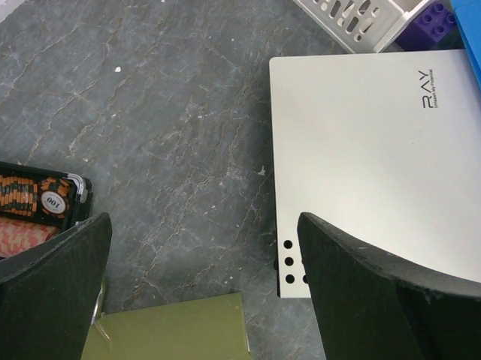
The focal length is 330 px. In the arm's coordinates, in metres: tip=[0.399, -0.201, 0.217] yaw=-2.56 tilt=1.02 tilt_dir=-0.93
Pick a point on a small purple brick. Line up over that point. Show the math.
Small purple brick: at (434, 22)
Where the gripper would land: (223, 224)
Offset right in the picture ≈ 0.212 m
Offset up in the picture ≈ 0.195 m
Picture right, in the arm's axes = (cos(yaw), sin(yaw)) = (cos(-2.56), sin(-2.56)) = (-0.836, -0.549)
Picture up, in the arm's axes = (-sin(yaw), cos(yaw)) = (0.549, -0.836)
Move = offset right × picture right + offset up × picture up = 0.212 × (-0.836, -0.549) + 0.195 × (0.549, -0.836) = (-0.070, -0.279) m
Goal = tip + move = (0.399, -0.201) + (-0.070, -0.279) = (0.329, -0.480) m
Distance to move = √((-0.070)² + (-0.279)²) = 0.288 m
Lined up already (within 0.02 m)? 0.288 ≥ 0.02, so no
